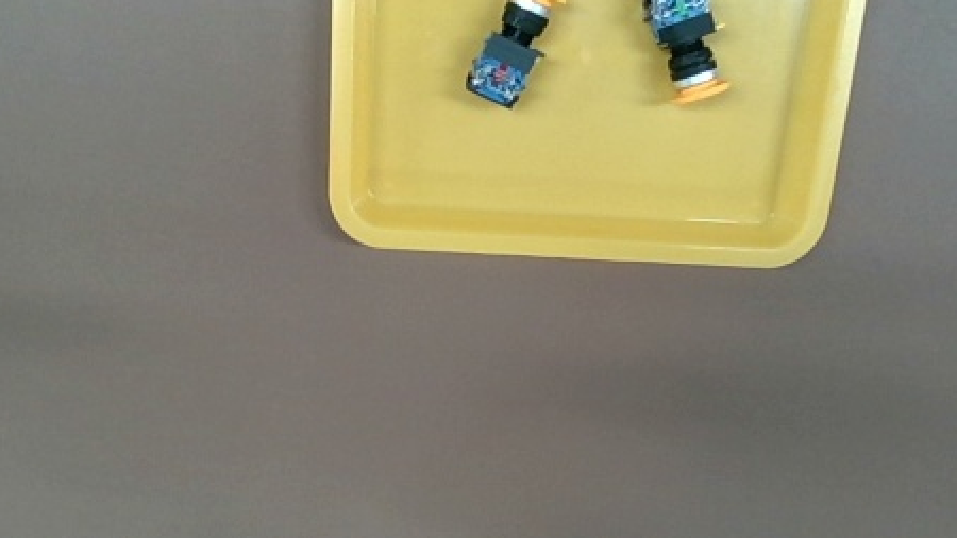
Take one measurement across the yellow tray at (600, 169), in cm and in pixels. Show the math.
Actual size ≈ 33.4 cm
Edges: (335, 31), (853, 56)
Apparent size = √((853 − 335)² + (56 − 31)²) = 519 px
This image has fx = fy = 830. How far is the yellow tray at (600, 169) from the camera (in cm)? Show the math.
Distance from the camera = focal length × actual size / apparent size = 830 × 33.4 / 519 = 53.4 cm
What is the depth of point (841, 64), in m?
0.527
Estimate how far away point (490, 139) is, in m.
0.567
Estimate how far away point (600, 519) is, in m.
0.639
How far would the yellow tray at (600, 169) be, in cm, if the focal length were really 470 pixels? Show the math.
Distance from the camera = focal length × actual size / apparent size = 470 × 33.4 / 519 = 30.2 cm
